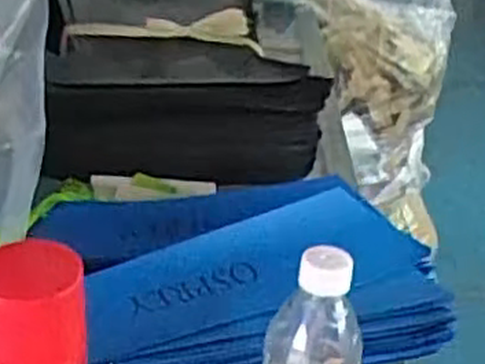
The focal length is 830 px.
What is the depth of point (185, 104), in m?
0.910
